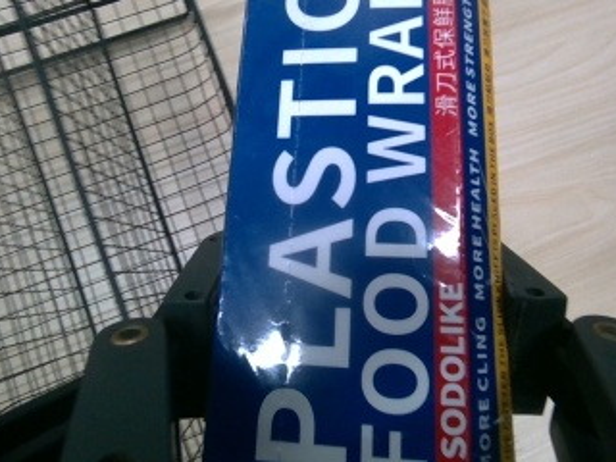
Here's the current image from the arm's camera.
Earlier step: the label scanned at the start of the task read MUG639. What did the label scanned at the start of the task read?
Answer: The label read MUG639.
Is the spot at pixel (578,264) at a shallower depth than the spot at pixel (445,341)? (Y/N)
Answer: N
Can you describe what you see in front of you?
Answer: Your black gripper fingers are on either side of a blue box of plastic food wrap with white lettering and a red stripe. A black wire basket is on the left, and a pale wood-grain surface shows on the right.
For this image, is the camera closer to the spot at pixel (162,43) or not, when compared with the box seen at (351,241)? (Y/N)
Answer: N
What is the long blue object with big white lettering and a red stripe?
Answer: It is a box of plastic food wrap.
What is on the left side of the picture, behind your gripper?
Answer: A black wire mesh basket.
